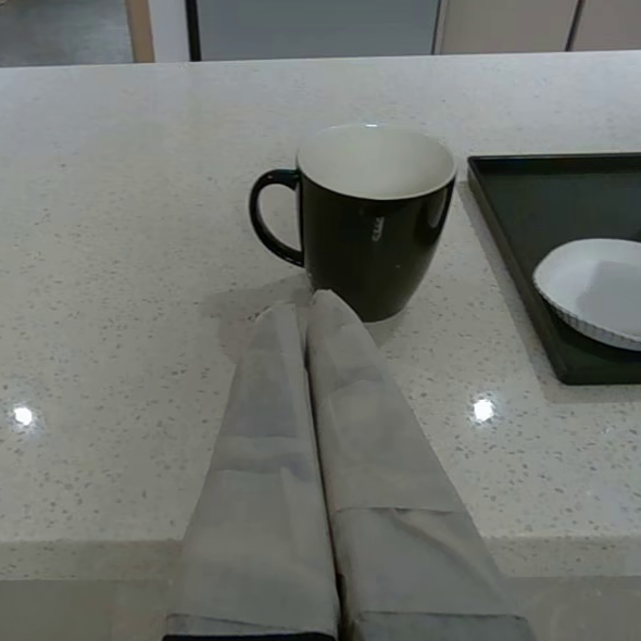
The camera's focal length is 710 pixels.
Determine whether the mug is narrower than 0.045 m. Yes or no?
No.
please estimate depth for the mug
Around 0.385 m.
